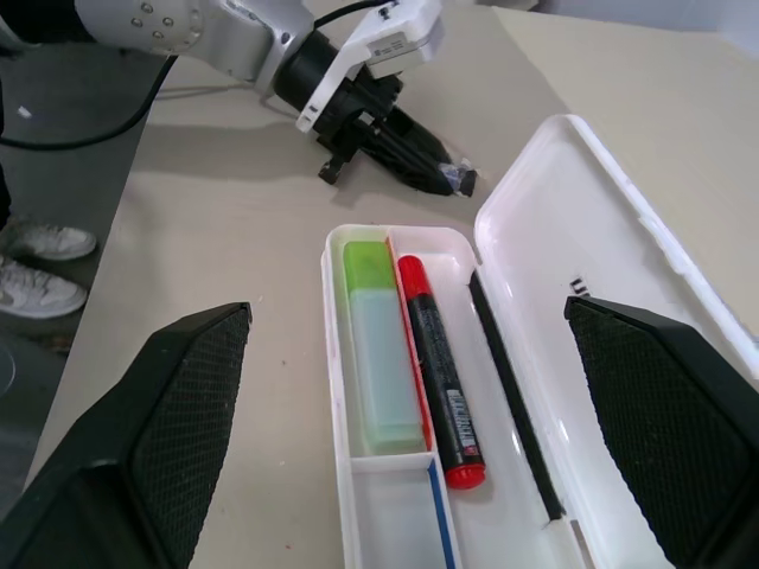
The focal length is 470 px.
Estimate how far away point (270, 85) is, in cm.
30.8
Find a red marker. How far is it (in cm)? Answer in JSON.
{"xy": [463, 461], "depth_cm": 19.3}
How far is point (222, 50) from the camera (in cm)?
29.3
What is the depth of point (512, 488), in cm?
20.3
